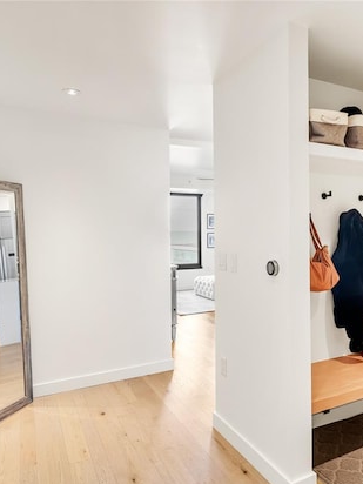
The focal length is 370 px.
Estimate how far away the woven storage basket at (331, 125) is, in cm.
199.3
